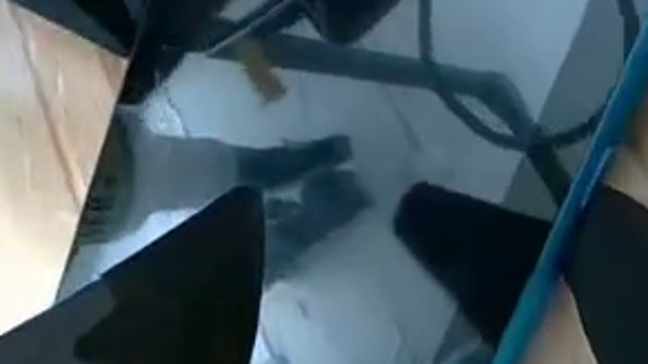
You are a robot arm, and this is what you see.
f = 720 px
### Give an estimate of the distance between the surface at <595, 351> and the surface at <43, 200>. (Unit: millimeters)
~158 millimetres.

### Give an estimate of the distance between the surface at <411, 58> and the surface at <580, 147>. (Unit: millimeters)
~31 millimetres.

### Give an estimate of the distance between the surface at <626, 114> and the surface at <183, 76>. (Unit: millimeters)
~89 millimetres.

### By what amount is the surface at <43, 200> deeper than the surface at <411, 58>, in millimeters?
~89 millimetres.

